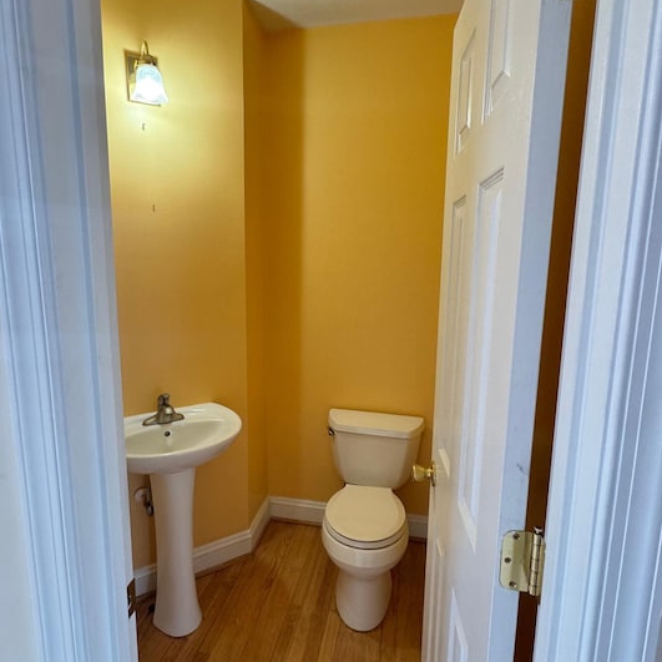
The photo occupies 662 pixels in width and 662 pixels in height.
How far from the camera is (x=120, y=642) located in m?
0.70

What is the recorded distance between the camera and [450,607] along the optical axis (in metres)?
0.95

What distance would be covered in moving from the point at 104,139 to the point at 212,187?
1245 mm

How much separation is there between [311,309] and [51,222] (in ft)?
5.59

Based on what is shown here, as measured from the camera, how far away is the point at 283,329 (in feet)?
7.48

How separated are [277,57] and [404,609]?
101 inches

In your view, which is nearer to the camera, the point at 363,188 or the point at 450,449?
the point at 450,449

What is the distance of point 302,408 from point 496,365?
175 cm

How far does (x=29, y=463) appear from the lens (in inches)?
23.2

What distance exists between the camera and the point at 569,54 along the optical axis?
22.1 inches

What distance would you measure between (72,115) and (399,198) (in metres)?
1.69

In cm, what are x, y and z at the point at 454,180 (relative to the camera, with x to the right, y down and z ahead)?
(31, -38, 110)

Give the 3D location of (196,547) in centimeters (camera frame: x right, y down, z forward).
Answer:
(-62, 100, 202)

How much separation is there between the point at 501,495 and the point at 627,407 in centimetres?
23

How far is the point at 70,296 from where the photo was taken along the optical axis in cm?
58

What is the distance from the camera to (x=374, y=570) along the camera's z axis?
164 centimetres

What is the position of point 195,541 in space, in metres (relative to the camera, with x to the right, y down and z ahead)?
(-0.63, 0.97, 2.01)

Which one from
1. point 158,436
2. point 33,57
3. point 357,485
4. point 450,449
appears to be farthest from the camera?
point 357,485

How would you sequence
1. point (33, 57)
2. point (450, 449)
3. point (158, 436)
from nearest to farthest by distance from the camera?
point (33, 57), point (450, 449), point (158, 436)

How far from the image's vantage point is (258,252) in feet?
6.96

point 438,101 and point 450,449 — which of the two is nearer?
point 450,449

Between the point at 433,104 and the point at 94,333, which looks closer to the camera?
the point at 94,333

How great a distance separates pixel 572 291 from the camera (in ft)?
1.71
